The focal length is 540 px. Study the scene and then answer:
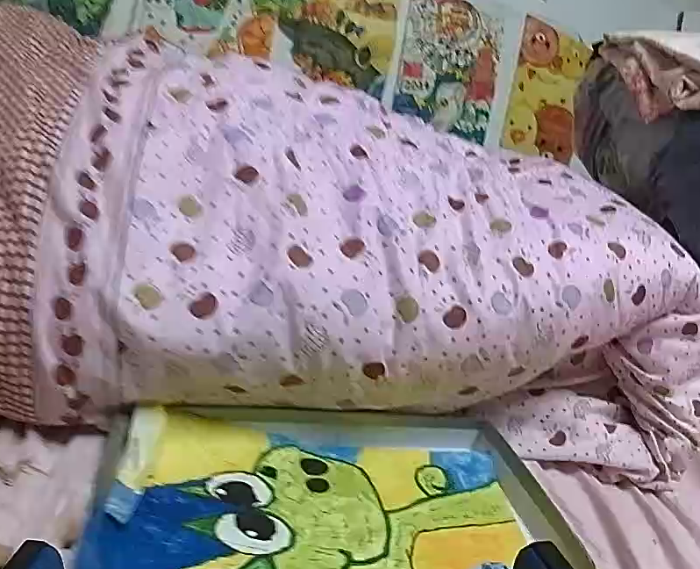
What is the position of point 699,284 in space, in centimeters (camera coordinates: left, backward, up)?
(-36.1, -47.4, 1.9)

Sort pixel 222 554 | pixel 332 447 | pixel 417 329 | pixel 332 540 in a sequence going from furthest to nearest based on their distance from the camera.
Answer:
pixel 332 447 → pixel 417 329 → pixel 332 540 → pixel 222 554

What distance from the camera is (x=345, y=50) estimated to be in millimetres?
1069

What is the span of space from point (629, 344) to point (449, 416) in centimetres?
21.1

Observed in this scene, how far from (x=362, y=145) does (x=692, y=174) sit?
1.427 feet

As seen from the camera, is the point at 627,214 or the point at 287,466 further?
the point at 627,214

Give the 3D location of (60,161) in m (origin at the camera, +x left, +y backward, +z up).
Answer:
(0.213, -0.360, 0.103)

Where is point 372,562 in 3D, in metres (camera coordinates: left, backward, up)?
(-0.020, -0.345, -0.194)

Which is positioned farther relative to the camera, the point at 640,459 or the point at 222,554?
the point at 640,459

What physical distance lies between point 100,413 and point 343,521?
0.207 m

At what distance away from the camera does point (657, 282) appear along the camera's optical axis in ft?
1.501

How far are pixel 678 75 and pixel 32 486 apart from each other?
84.2 centimetres

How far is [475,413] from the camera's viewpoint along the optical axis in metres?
0.528

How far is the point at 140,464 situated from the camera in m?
0.364

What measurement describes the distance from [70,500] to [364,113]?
1.458 ft

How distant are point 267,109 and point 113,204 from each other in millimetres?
173

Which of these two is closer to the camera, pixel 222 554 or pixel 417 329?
pixel 222 554

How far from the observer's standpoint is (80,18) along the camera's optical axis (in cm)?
84.9

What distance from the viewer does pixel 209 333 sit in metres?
0.357

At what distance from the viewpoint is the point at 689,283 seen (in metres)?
0.468

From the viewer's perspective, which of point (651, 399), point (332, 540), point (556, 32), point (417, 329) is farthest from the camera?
point (556, 32)

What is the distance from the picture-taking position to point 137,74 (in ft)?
1.468

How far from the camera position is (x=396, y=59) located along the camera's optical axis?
1.116 meters
